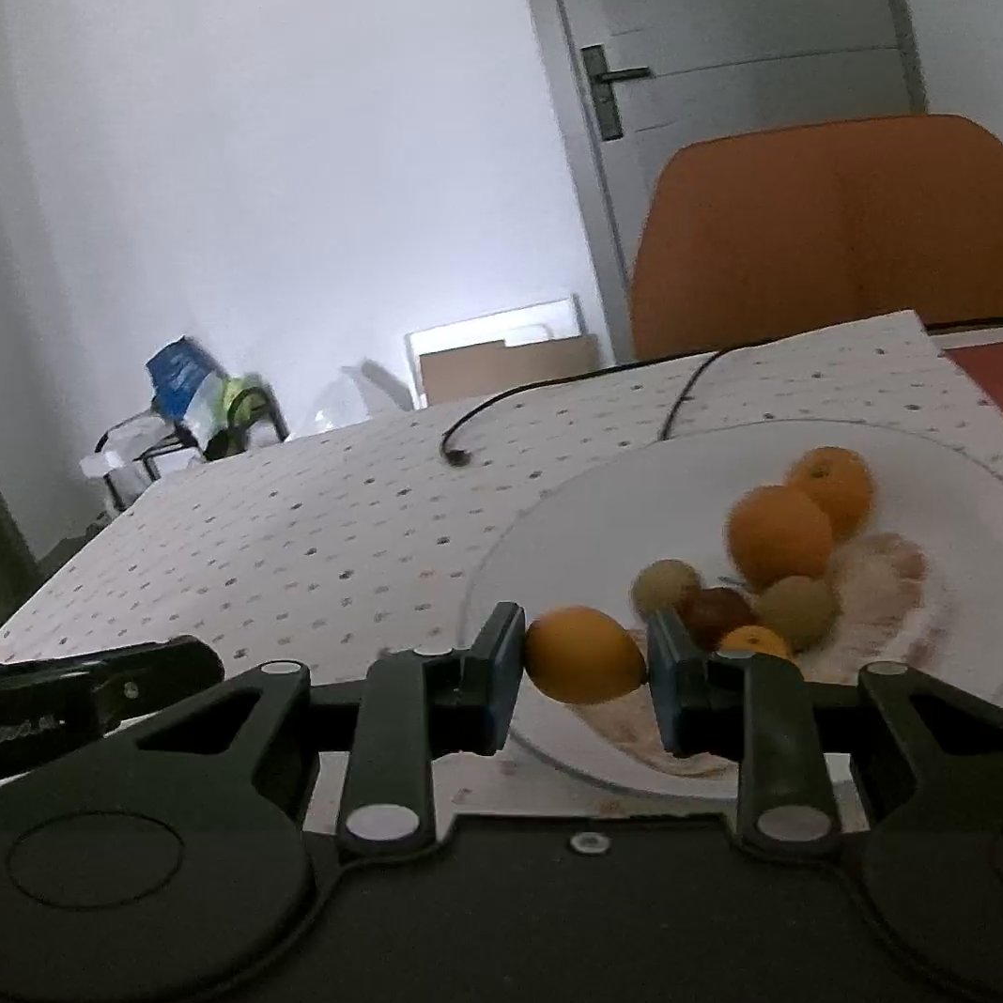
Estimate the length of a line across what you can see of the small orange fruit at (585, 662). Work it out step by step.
Physical size ≈ 1.8 cm
Edges: (580, 606), (589, 704)
Apparent size = √((589 − 580)² + (704 − 606)²) = 98 px
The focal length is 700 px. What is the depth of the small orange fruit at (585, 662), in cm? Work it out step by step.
Distance = focal length × physical size / apparent size = 700 × 1.8 / 98 = 12.9 cm
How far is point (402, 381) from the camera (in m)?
1.821
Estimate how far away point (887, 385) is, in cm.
40.7
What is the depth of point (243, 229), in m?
1.675
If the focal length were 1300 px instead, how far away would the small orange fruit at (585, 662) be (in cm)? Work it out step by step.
Distance = focal length × physical size / apparent size = 1300 × 1.8 / 98 = 23.9 cm
